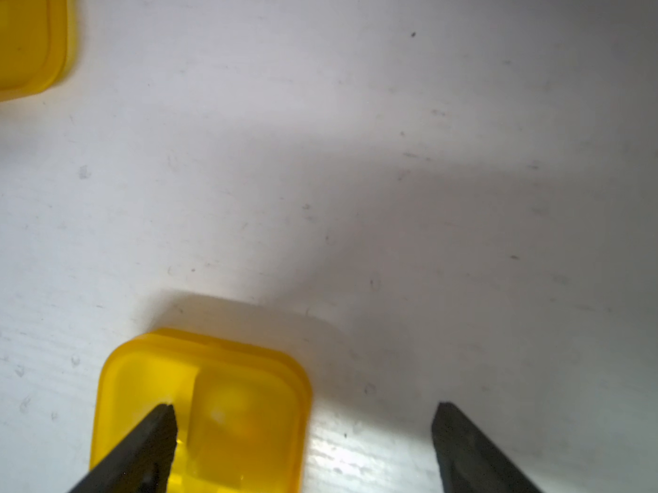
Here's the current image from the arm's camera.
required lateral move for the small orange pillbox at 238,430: Left.
